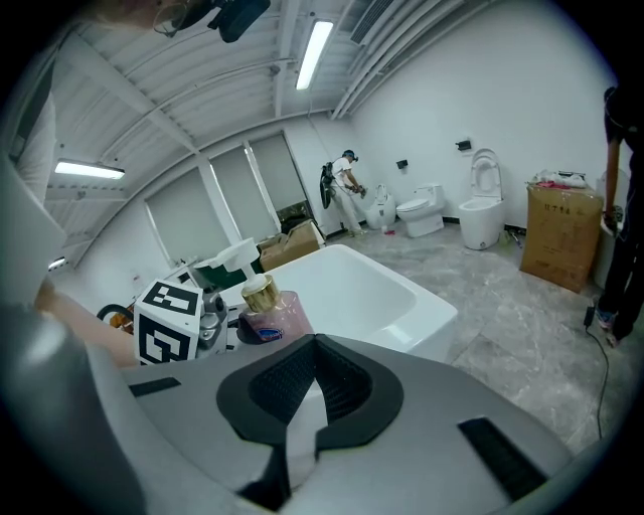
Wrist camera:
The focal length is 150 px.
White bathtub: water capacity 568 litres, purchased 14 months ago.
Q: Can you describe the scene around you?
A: I'm in a white-walled room with a grey marbled floor, where a white tub sits just ahead and several toilets stand along the far wall. A person in a cap is working near the toilets, and another person in dark clothes is at the right edge. Close to me are a pink bottle with a gold collar and a white box with black square markers.
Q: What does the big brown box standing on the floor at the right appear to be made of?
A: It appears to be made of cardboard.
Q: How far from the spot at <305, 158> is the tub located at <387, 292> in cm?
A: 317cm
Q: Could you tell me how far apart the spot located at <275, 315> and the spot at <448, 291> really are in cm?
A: 128cm
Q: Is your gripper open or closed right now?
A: I can't tell for sure, because the gripper's jaws aren't shown clearly enough in this view.
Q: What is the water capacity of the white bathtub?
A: 568 litres
